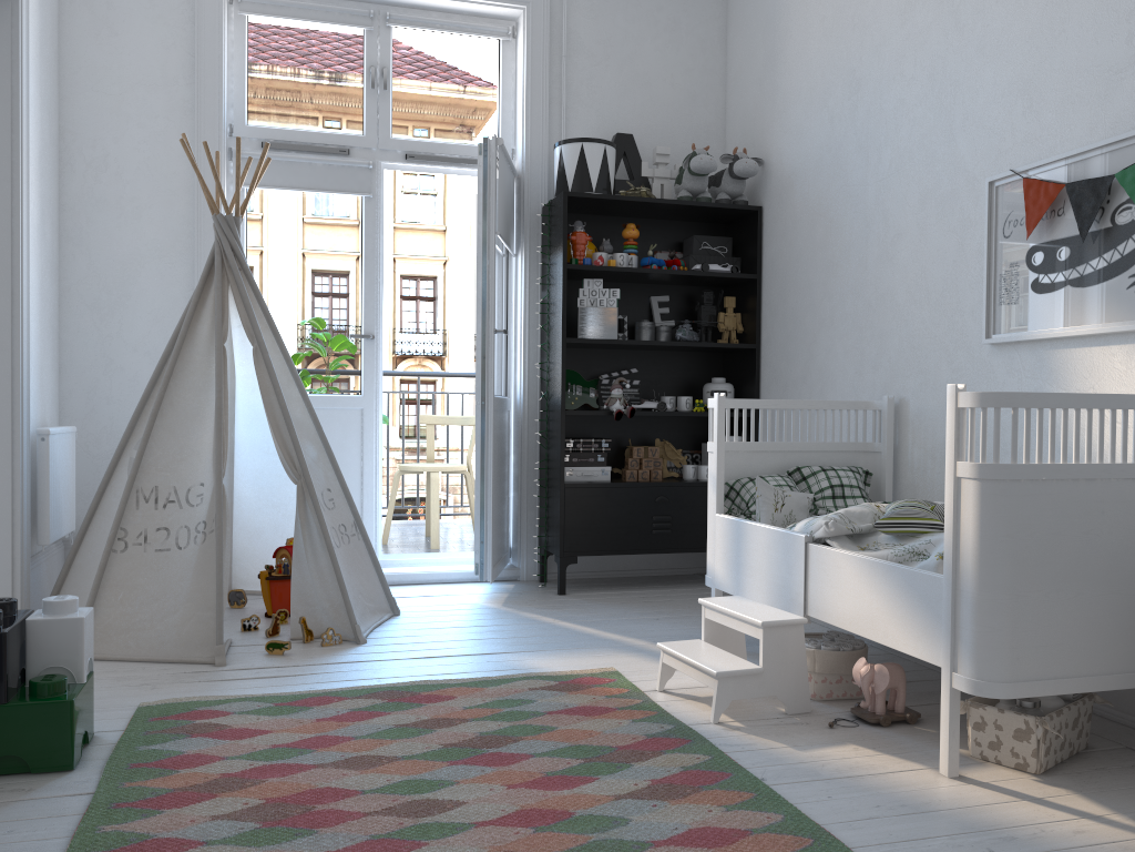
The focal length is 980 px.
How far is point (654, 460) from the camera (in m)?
4.389
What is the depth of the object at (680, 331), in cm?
439.0
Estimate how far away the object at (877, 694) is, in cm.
246.2
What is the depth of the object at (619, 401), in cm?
415.1
